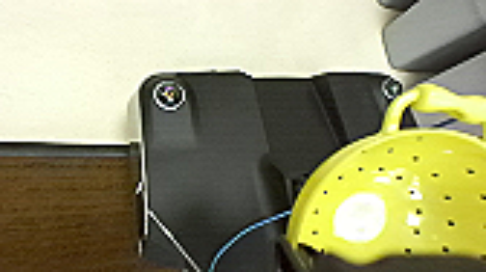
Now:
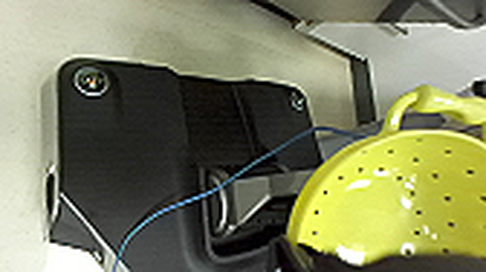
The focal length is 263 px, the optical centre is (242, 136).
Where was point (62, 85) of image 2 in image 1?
[143, 101]
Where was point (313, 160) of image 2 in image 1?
hidden
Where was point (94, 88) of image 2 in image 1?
[172, 101]
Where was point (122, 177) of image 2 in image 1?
[206, 193]
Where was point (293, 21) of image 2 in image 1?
out of view
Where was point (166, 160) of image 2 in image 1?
[248, 172]
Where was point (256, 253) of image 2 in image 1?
out of view
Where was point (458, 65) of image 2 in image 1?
out of view
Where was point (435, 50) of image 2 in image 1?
out of view
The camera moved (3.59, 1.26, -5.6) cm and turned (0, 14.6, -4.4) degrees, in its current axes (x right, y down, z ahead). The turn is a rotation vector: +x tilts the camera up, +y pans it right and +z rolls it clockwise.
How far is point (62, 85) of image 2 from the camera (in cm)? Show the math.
Same point in image 1: (143, 101)
Lens distortion: small
With the camera's turn undone = (143, 101) rotated by (0, -14.6, 4.4) degrees = (60, 85)
Disparity in x = 60 − 62 = -2 px, too small to triangulate
Depth by eye ≈ 44.0 cm
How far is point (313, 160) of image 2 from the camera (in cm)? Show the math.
Same point in image 1: hidden, so can't triangulate
Depth by eye ≈ 74.6 cm
